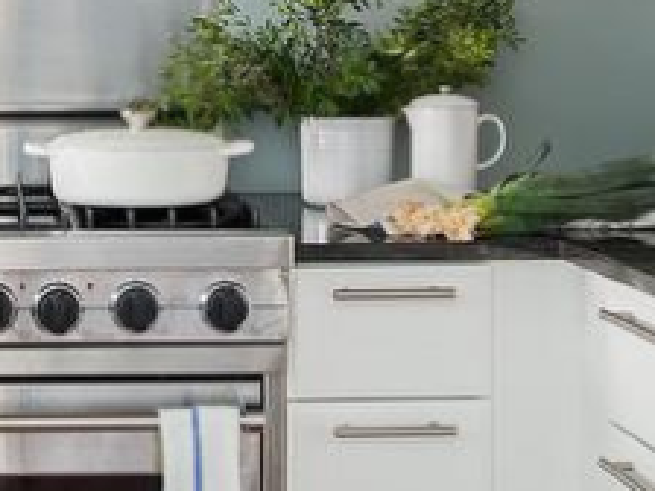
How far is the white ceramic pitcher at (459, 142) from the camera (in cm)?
336.9
